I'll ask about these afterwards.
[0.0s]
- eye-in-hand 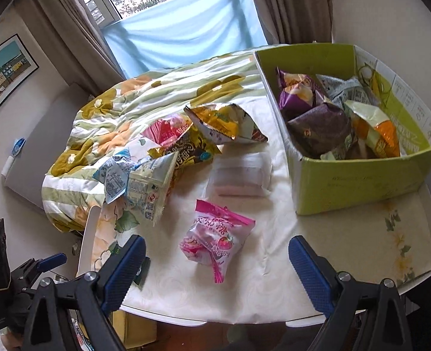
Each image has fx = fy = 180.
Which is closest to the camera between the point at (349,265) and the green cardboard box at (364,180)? green cardboard box at (364,180)
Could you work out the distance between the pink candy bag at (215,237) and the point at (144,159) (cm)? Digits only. 19.4
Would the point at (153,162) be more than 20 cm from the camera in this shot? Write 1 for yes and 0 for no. 1
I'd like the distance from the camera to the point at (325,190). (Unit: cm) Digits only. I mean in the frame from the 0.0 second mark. 16.8
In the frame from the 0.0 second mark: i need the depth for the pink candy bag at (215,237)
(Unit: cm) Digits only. 21.7
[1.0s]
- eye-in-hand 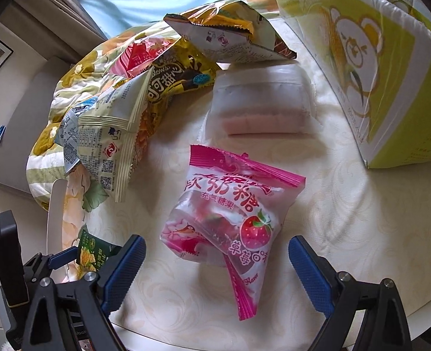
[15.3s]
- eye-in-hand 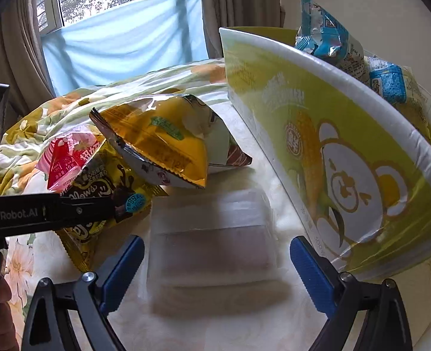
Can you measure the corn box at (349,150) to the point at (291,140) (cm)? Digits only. 5.8
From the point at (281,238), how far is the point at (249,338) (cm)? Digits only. 8.6
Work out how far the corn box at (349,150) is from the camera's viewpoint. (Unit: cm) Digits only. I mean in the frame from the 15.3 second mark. 6.6
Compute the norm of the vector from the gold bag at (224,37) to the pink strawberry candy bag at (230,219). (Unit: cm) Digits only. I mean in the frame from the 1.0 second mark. 15.0
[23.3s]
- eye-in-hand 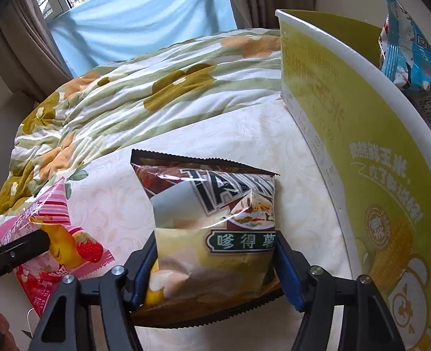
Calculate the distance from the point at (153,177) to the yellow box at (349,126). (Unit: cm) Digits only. 12.3
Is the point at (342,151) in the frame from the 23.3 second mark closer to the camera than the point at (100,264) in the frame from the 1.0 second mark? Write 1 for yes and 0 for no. 1
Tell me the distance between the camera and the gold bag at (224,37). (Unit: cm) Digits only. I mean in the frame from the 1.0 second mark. 12.8
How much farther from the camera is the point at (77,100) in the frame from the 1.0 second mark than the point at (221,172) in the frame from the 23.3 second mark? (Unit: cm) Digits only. 60.9
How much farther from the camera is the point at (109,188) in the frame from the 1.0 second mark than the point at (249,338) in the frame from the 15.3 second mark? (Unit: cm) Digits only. 4.2
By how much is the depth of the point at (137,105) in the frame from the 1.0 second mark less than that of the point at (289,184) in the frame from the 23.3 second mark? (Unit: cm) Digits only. 2.2
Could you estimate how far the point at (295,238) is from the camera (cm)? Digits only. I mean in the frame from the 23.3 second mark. 13.6
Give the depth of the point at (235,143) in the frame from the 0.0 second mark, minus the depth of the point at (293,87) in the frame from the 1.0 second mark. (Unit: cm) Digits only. 21.6
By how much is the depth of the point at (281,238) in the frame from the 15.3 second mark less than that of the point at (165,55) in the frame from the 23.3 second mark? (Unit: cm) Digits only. 58.3
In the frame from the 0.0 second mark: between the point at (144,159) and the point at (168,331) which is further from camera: point at (168,331)
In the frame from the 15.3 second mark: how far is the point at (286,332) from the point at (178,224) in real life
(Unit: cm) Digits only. 11.6
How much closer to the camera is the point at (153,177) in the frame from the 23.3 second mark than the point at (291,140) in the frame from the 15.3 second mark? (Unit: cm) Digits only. 2.1
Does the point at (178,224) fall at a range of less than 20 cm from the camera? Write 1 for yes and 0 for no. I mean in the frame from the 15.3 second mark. 1
